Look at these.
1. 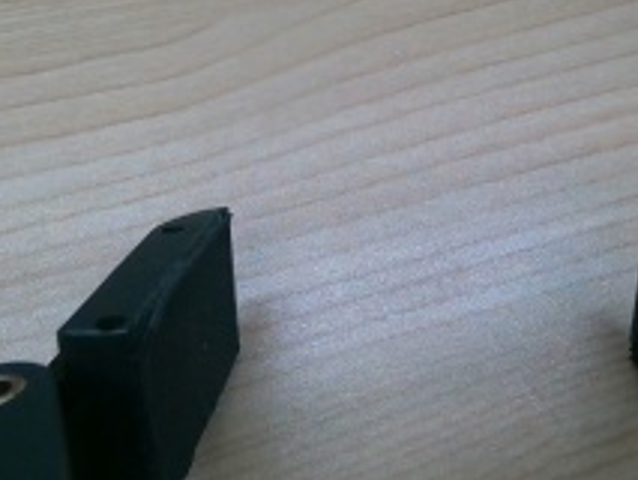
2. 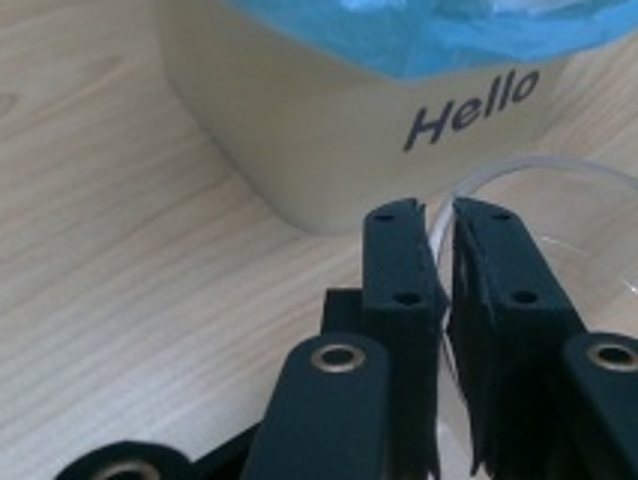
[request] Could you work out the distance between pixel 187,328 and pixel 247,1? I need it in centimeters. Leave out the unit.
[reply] 11.8
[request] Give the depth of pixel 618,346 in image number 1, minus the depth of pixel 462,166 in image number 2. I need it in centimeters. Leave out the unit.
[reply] -17.1
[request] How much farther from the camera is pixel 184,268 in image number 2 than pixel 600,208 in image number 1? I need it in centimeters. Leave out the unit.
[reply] 13.0
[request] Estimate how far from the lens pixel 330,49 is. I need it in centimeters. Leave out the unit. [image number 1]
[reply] 13.3
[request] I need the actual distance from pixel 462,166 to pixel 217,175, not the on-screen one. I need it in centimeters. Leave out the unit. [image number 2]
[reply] 10.2
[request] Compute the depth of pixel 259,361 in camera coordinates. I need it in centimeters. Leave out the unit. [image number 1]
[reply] 10.3
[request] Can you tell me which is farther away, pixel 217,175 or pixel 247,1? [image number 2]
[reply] pixel 217,175
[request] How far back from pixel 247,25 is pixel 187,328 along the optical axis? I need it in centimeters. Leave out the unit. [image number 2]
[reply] 3.0
